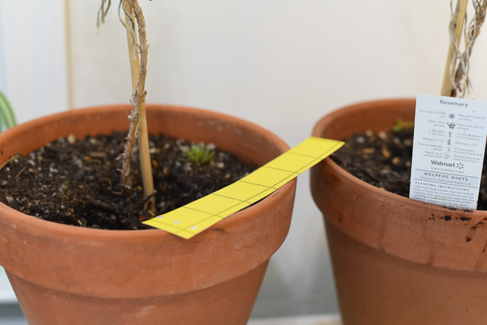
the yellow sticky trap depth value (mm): 522
